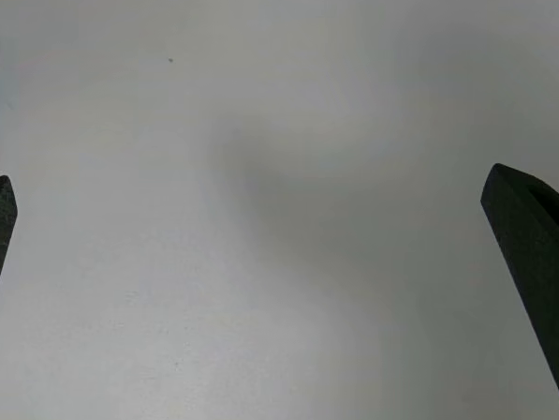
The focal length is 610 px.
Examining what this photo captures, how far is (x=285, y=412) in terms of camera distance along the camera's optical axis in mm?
261

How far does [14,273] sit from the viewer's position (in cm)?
27.0

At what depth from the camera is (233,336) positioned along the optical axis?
26.5 centimetres

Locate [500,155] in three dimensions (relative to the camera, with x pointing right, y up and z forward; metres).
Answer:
(0.092, 0.023, 0.270)

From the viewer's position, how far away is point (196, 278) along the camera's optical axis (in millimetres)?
268

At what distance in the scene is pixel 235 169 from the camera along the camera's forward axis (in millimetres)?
272

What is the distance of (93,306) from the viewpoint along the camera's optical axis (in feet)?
0.879

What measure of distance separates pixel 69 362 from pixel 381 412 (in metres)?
0.138

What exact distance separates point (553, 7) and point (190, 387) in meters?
0.225

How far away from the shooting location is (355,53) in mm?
275

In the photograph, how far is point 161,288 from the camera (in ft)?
0.879

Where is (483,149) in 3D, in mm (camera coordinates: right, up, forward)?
(85, 25, 270)

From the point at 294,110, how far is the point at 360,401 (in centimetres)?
12.8

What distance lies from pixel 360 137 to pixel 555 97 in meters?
0.082

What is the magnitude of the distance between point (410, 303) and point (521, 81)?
105 millimetres

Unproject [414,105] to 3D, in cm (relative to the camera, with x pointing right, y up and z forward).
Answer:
(5.7, 4.5, 27.2)

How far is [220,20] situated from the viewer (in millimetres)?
278

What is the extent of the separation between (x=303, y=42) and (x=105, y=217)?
11.9 cm
